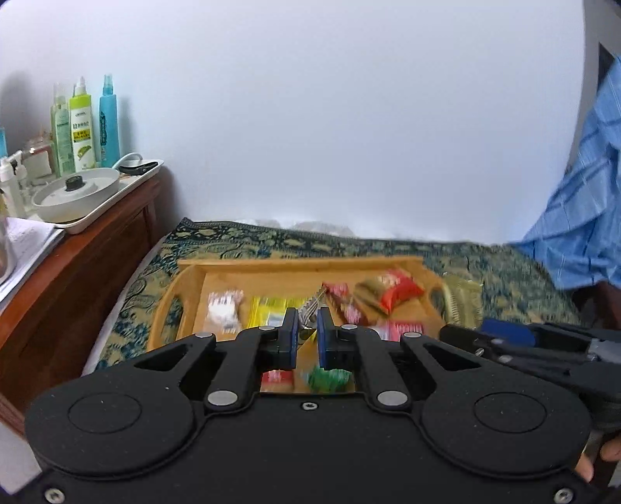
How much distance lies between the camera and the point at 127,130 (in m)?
0.497

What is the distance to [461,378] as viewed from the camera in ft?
0.203

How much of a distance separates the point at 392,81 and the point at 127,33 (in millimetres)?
562

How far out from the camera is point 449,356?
0.257ft

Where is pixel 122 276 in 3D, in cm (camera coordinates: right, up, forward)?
(-30.3, -5.1, 39.6)

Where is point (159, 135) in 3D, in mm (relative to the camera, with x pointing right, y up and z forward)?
(-311, 226, 512)

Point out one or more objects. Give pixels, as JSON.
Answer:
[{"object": "small wrapped sweet", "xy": [309, 309]}]

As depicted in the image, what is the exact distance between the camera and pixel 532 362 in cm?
11.2

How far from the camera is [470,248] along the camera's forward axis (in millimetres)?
565

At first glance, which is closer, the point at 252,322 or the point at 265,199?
the point at 252,322

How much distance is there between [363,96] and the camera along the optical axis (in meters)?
0.494

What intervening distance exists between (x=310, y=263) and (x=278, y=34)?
16.51 inches

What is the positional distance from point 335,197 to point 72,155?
0.545 metres

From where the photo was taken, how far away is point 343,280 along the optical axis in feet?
1.330

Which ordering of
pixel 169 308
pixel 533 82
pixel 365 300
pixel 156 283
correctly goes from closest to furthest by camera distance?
pixel 169 308
pixel 365 300
pixel 156 283
pixel 533 82

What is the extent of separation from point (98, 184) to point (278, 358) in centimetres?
46.1

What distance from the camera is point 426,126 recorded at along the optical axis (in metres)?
0.522

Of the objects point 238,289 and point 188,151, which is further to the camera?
point 188,151
